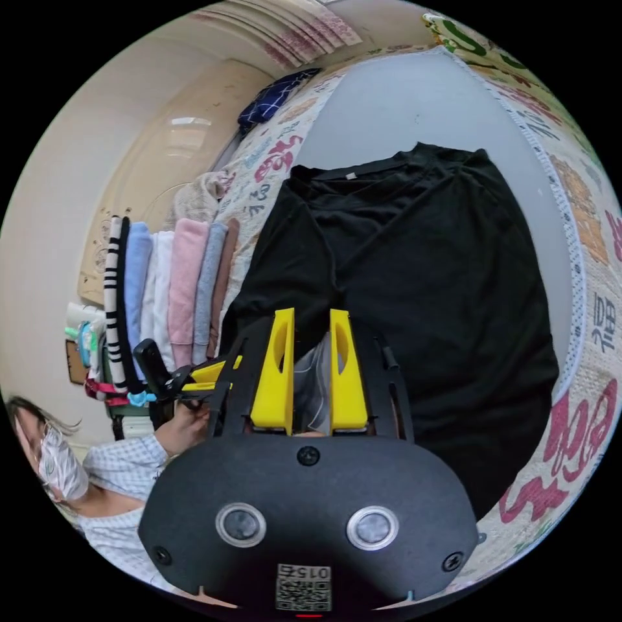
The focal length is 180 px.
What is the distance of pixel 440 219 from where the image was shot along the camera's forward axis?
20.4cm

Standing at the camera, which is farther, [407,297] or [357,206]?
[357,206]

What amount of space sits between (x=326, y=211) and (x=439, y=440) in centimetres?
44.1

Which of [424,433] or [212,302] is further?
[212,302]

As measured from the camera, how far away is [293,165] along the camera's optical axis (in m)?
0.478

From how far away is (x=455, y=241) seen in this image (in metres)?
0.191

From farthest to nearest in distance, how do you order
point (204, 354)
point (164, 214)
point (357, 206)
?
point (164, 214)
point (204, 354)
point (357, 206)

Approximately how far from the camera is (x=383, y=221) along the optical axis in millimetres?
266

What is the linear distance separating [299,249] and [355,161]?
9.93 inches

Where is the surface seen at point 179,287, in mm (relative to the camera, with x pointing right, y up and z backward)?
(-440, 95, -513)

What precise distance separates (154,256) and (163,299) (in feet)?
0.511

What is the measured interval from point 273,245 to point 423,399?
1.428 feet

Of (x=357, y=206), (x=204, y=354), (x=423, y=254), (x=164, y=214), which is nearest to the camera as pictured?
(x=423, y=254)

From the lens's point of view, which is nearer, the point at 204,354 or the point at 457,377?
the point at 457,377

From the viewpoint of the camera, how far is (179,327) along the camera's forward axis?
52.1 centimetres

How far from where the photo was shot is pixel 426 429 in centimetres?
18.7

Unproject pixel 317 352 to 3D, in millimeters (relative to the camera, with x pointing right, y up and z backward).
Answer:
(13, -65, -314)

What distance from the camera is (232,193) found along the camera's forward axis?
2.576 feet

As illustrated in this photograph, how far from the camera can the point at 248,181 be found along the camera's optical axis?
692mm

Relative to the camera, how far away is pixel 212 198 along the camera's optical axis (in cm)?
81.3

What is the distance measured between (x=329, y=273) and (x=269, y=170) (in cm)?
61.7

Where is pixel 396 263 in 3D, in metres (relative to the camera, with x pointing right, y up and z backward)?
(0.127, 0.077, -0.246)

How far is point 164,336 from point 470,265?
771 mm
